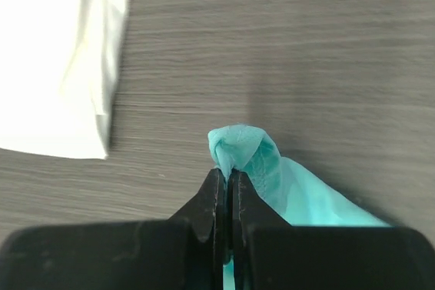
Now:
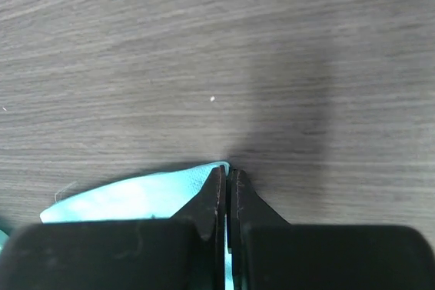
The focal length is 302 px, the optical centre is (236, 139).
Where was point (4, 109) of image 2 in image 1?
[161, 176]
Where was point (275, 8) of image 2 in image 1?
[418, 154]
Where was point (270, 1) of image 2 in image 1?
[416, 149]
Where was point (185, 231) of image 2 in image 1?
on the gripper
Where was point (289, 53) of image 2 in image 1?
[422, 182]
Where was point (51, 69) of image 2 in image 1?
hidden
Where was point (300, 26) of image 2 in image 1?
[433, 168]
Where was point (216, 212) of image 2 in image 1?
on the gripper
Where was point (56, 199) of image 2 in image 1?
hidden
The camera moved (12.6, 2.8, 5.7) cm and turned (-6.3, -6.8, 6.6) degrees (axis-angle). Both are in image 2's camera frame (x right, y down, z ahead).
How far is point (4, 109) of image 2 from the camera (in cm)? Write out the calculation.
Match in image 1: (161, 176)
Lens distortion: small
Without the rotation = (161, 176) rotated by (6.3, 6.8, -6.6) degrees = (201, 148)
Parallax in x = 201 - 4 = 197 px
Pixels from centre = 201 - 236 = -35 px
Depth = (focal length * move right - pixels from centre * move ahead) / parallax = (302 * 12.6 - (-35) * 5.7) / 197 = (3805.2 - (-199.5)) / 197 = 4004.7 / 197 = 20.3 cm
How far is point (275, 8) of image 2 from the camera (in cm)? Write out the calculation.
Match in image 1: (418, 154)
Lens distortion: small
Without the rotation = (418, 154) rotated by (6.3, 6.8, -6.6) degrees = (470, 96)
Parallax in x = 470 - 275 = 195 px
Pixels from centre = 470 - 236 = 234 px
Depth = (focal length * move right - pixels from centre * move ahead) / parallax = (302 * 12.6 - 234 * 5.7) / 195 = (3805.2 - 1333.8) / 195 = 2471.4 / 195 = 12.7 cm
